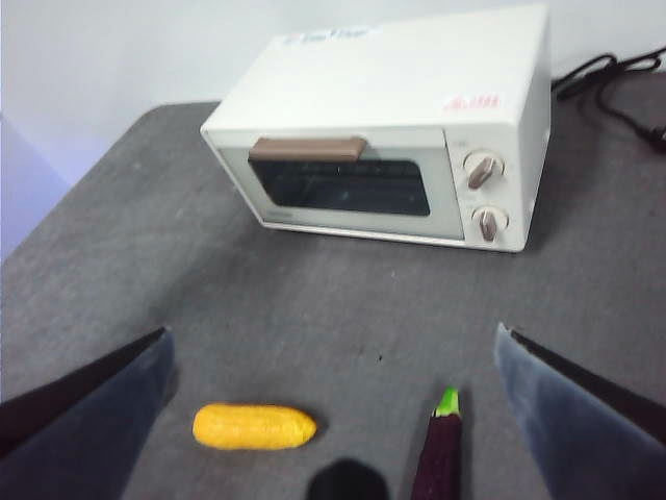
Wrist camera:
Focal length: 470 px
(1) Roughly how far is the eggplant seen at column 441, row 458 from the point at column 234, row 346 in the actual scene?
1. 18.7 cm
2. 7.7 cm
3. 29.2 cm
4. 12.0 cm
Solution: 3.
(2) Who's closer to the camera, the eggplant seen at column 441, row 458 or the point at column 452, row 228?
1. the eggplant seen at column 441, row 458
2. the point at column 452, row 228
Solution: 1.
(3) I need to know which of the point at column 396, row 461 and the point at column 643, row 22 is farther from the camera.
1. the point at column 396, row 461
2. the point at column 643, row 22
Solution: 2.
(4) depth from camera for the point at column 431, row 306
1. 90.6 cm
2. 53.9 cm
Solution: 2.
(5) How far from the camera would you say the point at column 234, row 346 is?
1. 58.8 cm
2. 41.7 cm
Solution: 1.
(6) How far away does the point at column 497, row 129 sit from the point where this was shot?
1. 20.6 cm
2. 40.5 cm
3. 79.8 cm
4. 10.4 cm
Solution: 2.
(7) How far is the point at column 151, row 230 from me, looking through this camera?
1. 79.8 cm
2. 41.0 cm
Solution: 1.
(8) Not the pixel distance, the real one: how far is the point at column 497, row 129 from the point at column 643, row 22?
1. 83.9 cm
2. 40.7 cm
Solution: 2.
